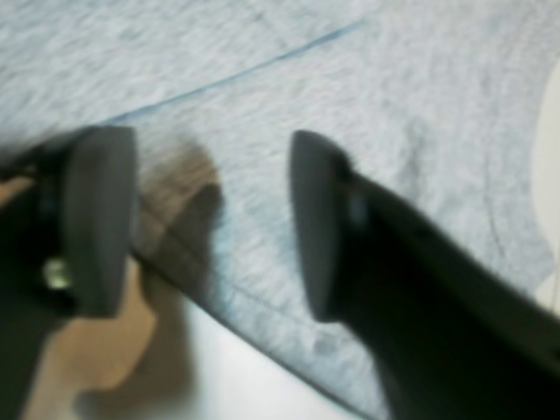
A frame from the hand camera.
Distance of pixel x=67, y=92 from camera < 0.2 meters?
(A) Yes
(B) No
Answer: A
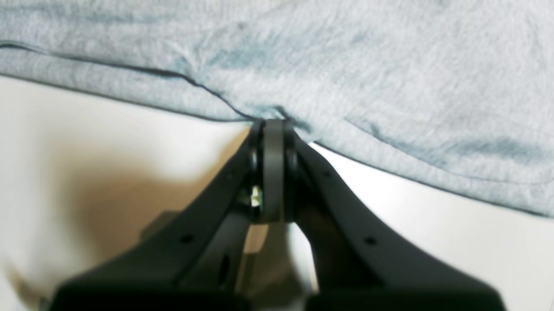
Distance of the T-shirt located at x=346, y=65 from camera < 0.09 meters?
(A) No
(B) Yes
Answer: A
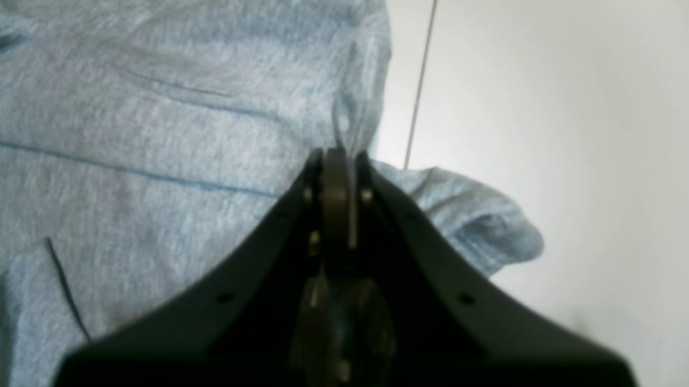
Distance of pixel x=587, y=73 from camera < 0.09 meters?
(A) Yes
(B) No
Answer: B
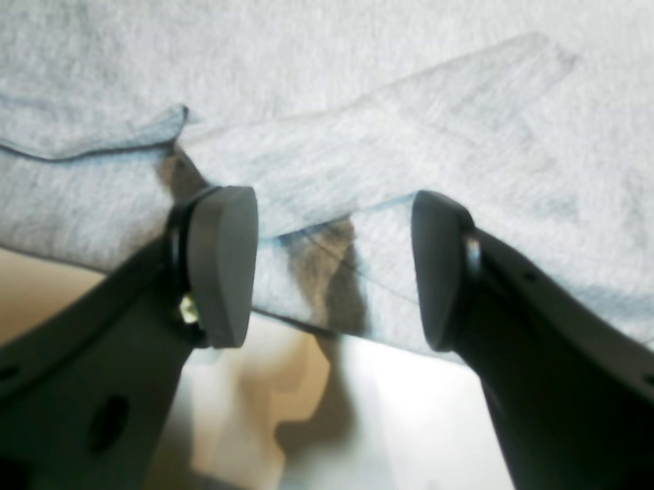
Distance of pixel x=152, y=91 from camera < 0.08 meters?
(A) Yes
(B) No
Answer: B
